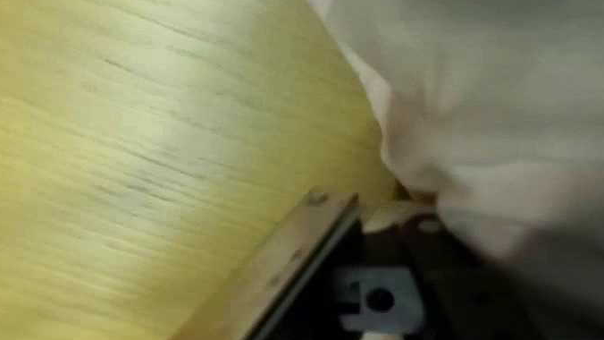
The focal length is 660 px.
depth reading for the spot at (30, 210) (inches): 9
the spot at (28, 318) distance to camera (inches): 10
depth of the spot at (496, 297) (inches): 4
